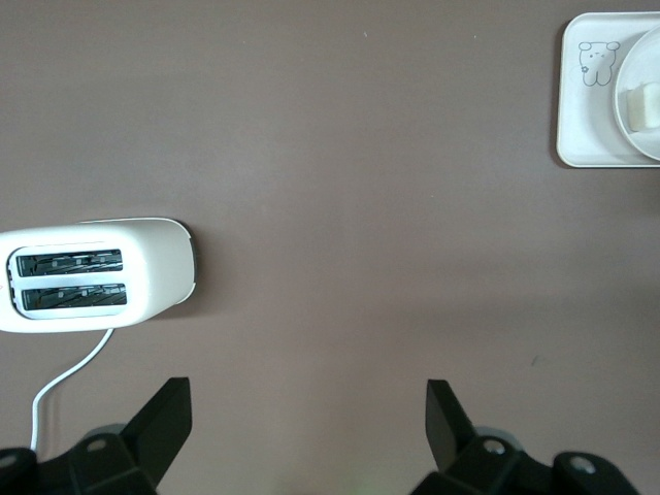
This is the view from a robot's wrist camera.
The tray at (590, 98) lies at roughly 24 in from the camera.
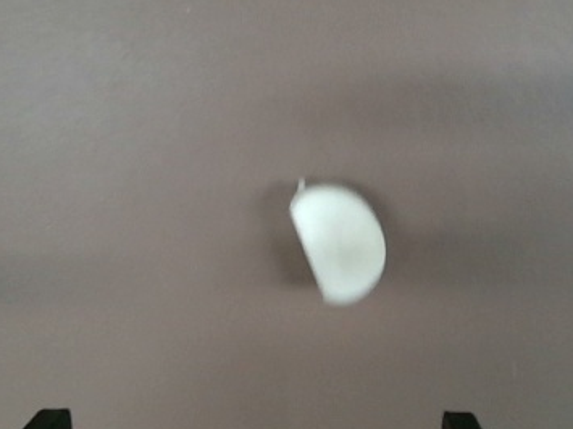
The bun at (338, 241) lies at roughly 13 in from the camera.
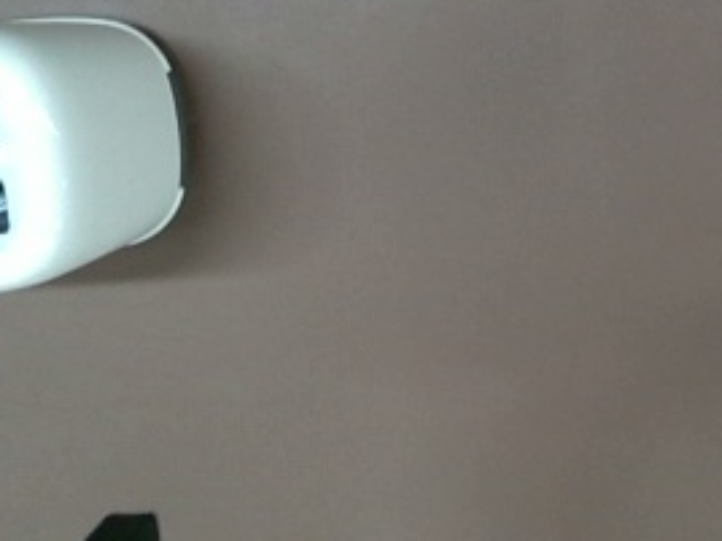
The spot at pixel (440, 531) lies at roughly 27 in from the camera.
